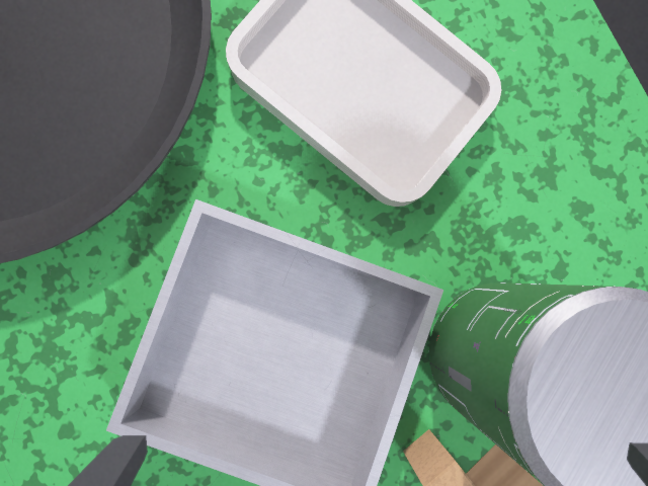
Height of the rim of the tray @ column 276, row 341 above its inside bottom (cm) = 2.7
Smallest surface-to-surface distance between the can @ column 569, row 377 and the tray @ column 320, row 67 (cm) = 5.4
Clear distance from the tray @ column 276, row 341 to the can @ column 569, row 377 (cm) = 0.9
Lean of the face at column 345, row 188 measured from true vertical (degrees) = 90
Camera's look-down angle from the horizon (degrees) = 85
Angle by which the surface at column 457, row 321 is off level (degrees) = 90
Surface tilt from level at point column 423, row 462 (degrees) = 90
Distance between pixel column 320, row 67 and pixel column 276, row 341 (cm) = 14.7
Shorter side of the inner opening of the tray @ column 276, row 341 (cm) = 10.2
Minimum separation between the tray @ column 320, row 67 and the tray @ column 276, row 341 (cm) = 3.5
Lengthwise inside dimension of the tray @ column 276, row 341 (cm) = 11.4
